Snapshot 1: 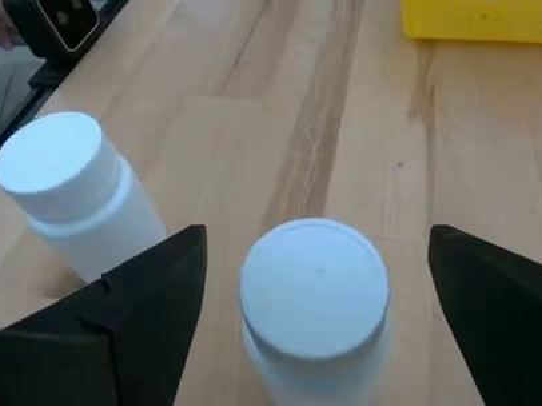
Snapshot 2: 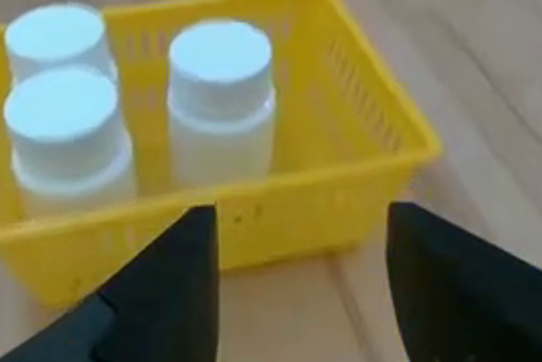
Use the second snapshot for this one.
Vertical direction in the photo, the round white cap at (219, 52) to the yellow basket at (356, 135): down.
